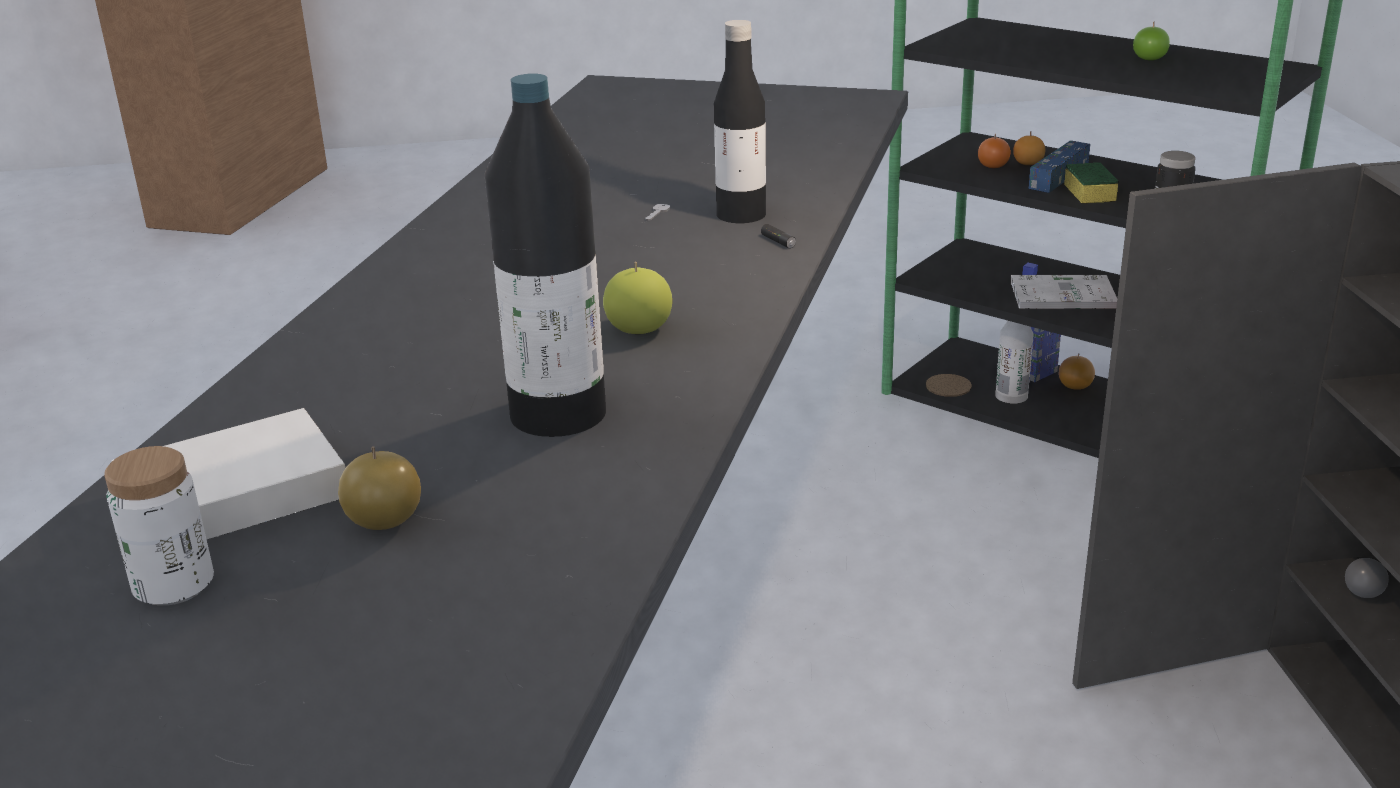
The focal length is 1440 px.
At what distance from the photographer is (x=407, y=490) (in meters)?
1.135

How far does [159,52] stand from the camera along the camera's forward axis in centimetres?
366.0

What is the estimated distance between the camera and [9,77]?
14.005ft

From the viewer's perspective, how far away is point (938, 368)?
9.945ft

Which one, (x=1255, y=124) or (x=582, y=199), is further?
(x=1255, y=124)

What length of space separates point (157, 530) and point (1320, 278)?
1.514 m

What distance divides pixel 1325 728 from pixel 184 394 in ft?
7.481

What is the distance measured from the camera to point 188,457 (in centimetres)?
120.4

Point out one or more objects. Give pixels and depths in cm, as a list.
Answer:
- bottle (545, 269): 120.6 cm
- jar (158, 525): 103.8 cm

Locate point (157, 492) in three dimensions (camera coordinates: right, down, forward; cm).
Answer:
(-38.8, 7.0, 103.0)

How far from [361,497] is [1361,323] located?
143.5 cm

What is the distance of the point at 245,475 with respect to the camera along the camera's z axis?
1176 mm

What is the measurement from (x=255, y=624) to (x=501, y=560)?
0.611ft

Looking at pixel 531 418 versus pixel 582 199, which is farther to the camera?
pixel 531 418

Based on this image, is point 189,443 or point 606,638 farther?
point 189,443

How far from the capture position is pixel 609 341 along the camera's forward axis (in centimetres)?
144.8

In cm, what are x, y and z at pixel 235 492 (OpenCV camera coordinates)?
(-37.1, 7.9, 115.3)

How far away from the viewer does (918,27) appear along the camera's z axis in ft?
14.927
